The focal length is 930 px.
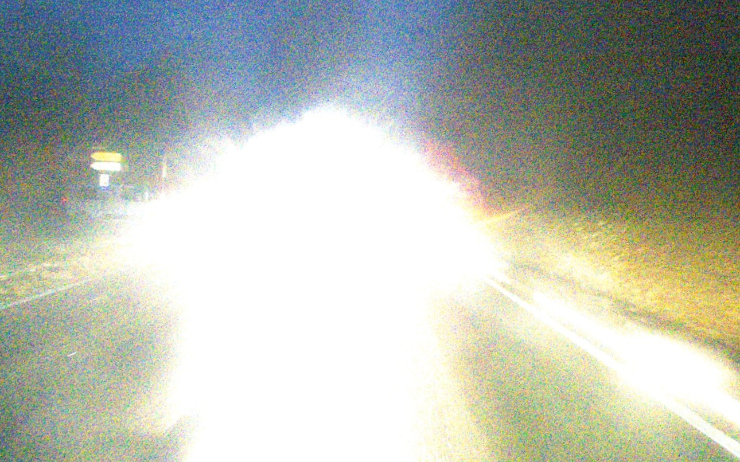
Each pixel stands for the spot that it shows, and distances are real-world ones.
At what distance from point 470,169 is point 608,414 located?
7018cm

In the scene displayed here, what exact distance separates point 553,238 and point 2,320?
15.2 meters

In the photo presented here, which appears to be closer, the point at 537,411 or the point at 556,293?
the point at 537,411

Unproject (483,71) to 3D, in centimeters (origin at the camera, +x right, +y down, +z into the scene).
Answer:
(685, -920, 5537)

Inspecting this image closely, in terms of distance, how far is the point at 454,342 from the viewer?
32.4ft

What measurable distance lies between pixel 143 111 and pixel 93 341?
24.0 m

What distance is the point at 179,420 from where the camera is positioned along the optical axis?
6506mm

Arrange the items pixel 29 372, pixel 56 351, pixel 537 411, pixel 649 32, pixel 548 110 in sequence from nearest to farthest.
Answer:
1. pixel 537 411
2. pixel 29 372
3. pixel 56 351
4. pixel 649 32
5. pixel 548 110

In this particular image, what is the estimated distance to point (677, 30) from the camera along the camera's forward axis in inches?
945

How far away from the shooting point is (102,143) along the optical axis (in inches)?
1275

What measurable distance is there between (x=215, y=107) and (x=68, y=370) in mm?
72648

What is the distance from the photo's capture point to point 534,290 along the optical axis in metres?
15.2

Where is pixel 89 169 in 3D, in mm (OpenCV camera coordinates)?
(-9598, -2026, 32345)

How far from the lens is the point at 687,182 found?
19031 millimetres

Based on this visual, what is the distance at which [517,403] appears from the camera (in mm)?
7180

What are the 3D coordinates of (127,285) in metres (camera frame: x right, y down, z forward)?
(-3.96, 0.84, 15.41)

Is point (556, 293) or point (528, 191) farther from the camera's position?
point (528, 191)

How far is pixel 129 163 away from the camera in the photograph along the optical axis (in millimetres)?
32553

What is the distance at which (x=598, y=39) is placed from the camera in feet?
84.2

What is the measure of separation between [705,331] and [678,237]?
16.7 ft

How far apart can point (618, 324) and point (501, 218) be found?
1023 inches

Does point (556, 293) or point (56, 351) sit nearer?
point (56, 351)

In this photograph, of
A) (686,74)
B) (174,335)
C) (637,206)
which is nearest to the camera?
(174,335)
